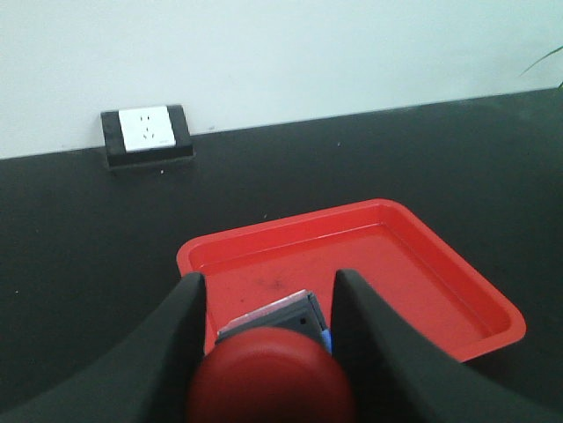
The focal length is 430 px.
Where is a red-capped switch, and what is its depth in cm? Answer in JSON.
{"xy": [271, 380], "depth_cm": 7.9}
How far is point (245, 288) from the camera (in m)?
0.528
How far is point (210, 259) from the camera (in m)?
0.558
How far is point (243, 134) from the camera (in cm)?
89.0
